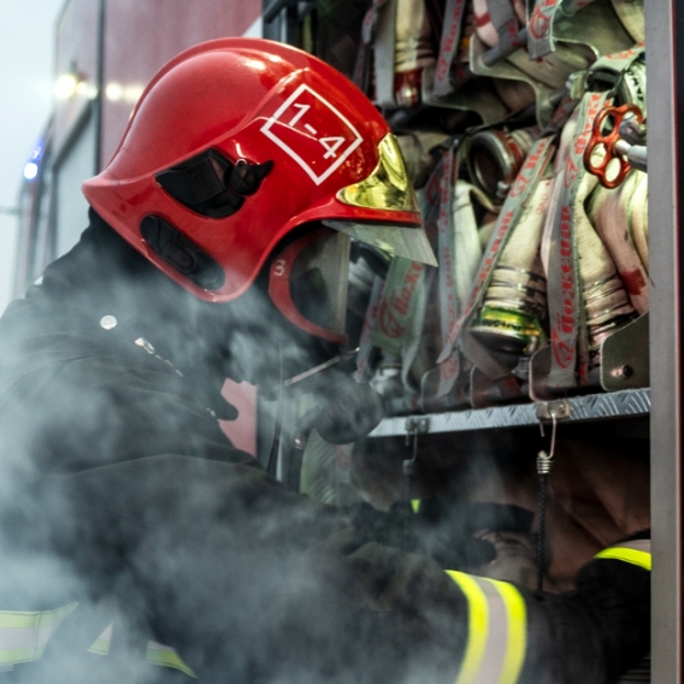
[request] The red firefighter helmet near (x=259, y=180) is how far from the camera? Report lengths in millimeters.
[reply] Estimated at 1258 millimeters.
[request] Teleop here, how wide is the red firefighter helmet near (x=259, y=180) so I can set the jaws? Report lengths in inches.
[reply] About 10.7 inches.
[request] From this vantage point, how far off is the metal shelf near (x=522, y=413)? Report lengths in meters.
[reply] Looks like 1.349 meters.
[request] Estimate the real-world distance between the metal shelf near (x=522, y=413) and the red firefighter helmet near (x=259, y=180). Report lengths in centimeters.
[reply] I'd say 38.2 centimeters.
